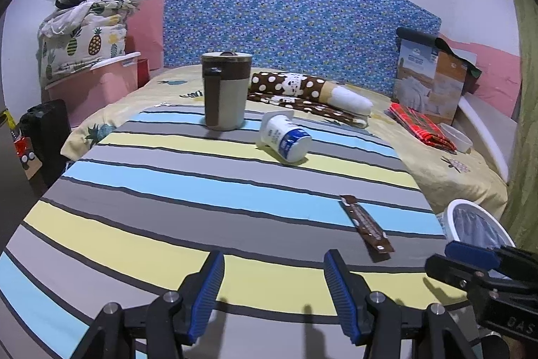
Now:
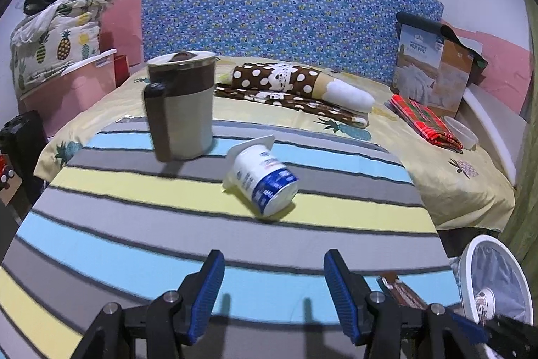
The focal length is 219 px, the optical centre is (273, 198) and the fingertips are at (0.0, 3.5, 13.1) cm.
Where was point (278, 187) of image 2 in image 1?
[298, 138]
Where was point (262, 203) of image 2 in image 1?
[287, 148]
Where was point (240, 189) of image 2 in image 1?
[269, 145]
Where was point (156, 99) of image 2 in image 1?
[214, 79]
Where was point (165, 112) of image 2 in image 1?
[219, 90]
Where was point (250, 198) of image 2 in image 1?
[277, 148]
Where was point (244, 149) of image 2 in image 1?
[273, 116]
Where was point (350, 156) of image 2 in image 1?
[348, 137]
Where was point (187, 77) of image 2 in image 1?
[233, 68]
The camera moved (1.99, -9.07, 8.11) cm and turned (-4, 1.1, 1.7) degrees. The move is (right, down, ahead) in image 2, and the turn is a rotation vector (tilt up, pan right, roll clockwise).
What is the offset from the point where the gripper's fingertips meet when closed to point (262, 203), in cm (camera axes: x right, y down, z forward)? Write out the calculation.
Match in image 1: (287, 148)
Lens distortion: small
Corrected for the turn = (287, 148) rotated by (4, -1.1, -1.7) degrees = (281, 131)
Disparity in y = 131 - 203 = -72 px
Pixels from centre = 131 - 198 = -67 px
Depth = (focal length × move down - pixels from centre × move ahead) / disparity = (219 × (-9.07) - (-67) × 8.11) / (-72) = (-1986.33 - (-543.37)) / (-72) = -1442.96 / (-72) = 20.0 cm
Right of the camera = (x - centre x) × depth / focal length = (262 - 273) × 20.0 / 219 = -1.0 cm
Down from the camera = (y - centre y) × depth / focal length = (203 - 198) × 20.0 / 219 = 0.5 cm
Offset = (right, down, depth) - fingertips = (-1.0, 0.5, 20.0) - (0.0, 3.5, 13.1) = (-1.0, -3.0, 6.9) cm
Between the fingers? no
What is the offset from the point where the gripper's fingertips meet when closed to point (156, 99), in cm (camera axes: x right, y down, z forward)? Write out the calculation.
Match in image 1: (214, 79)
Lens distortion: too large to triangulate
Depth ≈ 17.5 cm
Right of the camera ≈ -11.4 cm
Down from the camera ≈ -9.6 cm
Offset = (right, down, depth) - fingertips = (-11.4, -9.6, 17.5) - (0.0, 3.5, 13.1) = (-11.4, -13.1, 4.4) cm
Between the fingers? no
